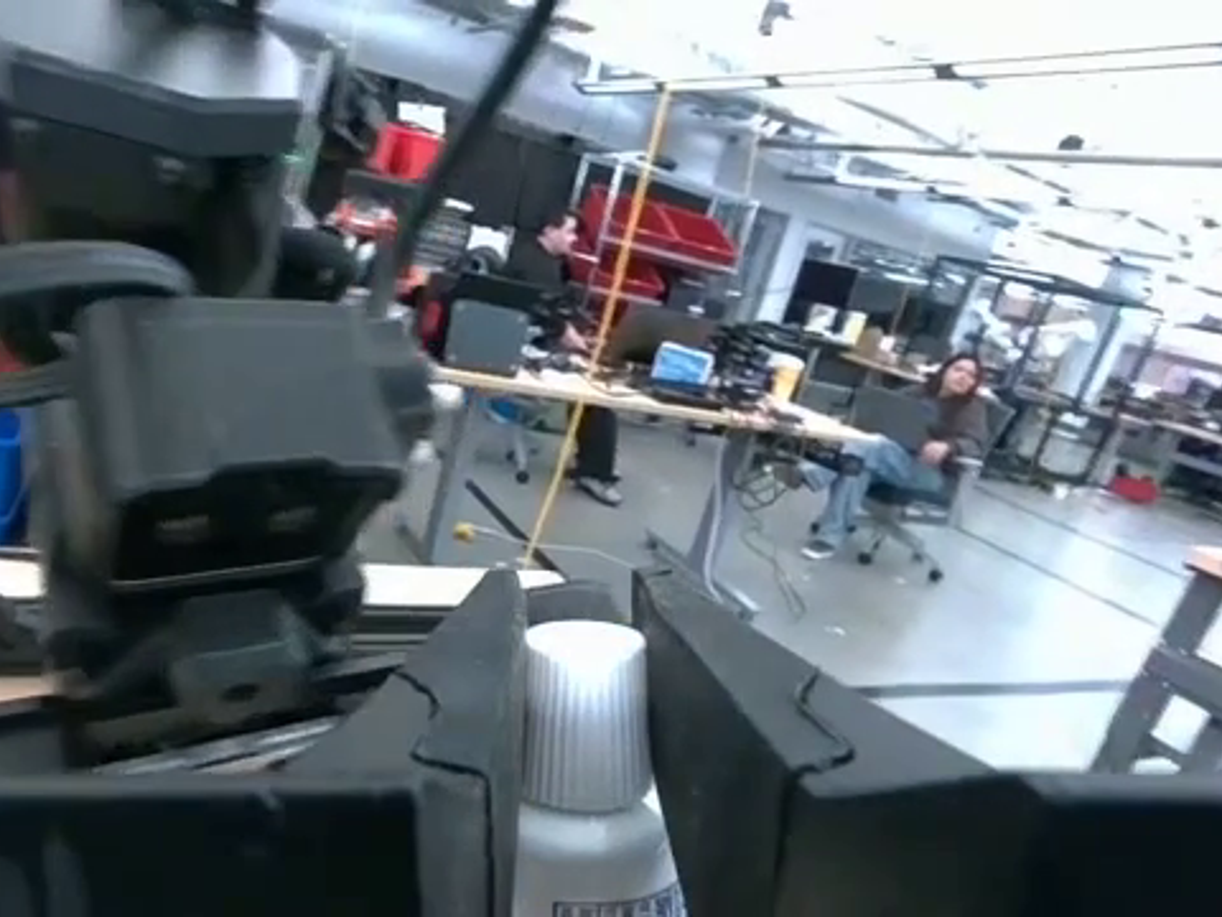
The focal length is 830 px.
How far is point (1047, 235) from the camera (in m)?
5.068
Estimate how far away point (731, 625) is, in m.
0.085
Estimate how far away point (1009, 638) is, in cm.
355.5
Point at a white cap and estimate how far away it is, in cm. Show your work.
Position in the image: (586, 760)
Edge pixels: (588, 622), (588, 811)
Apparent size = 811 - 622 = 189 px
True size ≈ 2.2 cm
Distance from the camera = focal length · true size / apparent size = 830 · 2.2 / 189 = 9.7 cm
